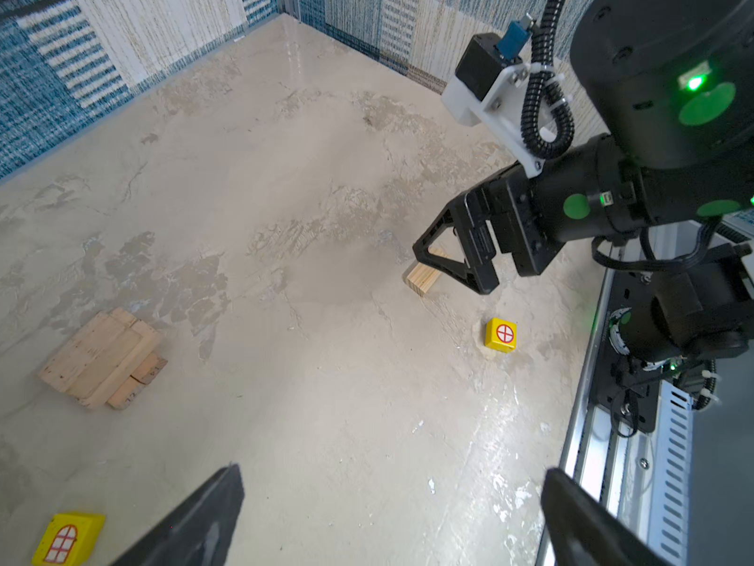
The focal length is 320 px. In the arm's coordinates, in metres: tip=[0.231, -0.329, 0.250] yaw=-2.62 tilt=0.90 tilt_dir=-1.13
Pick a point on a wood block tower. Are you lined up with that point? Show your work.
Wood block tower: at (102, 357)
Spot straight below the gripper: (364, 438)
Offset right in the image ≈ -0.224 m
Offset up in the image ≈ 0.060 m
Image right, in the arm's axes = (cos(yaw), sin(yaw)) = (cos(-2.62), sin(-2.62)) = (-0.867, -0.498)
Image up, in the arm's axes = (-sin(yaw), cos(yaw)) = (0.498, -0.867)
Move = offset right * image right + offset up * image up = -0.224 * (-0.867, -0.498) + 0.060 * (0.498, -0.867) = (0.224, 0.060) m
Goal = tip + move = (0.231, -0.329) + (0.224, 0.060) = (0.455, -0.269) m
Distance to move = sqrt(0.224^2 + 0.060^2) = 0.232 m
Lined up (within 0.02 m)? 0.232 >= 0.02, so no
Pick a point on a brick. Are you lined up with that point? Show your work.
Brick: at (425, 280)
Spot straight below the gripper: (364, 438)
Offset right in the image ≈ 0.070 m
Offset up in the image ≈ 0.162 m
Image right, in the arm's axes = (cos(yaw), sin(yaw)) = (cos(-2.62), sin(-2.62)) = (-0.867, -0.498)
Image up, in the arm's axes = (-sin(yaw), cos(yaw)) = (0.498, -0.867)
Move = offset right * image right + offset up * image up = 0.070 * (-0.867, -0.498) + 0.162 * (0.498, -0.867) = (0.020, -0.175) m
Goal = tip + move = (0.231, -0.329) + (0.020, -0.175) = (0.251, -0.504) m
Distance to move = sqrt(0.020^2 + (-0.175)^2) = 0.176 m
Lined up (within 0.02 m)? 0.176 >= 0.02, so no
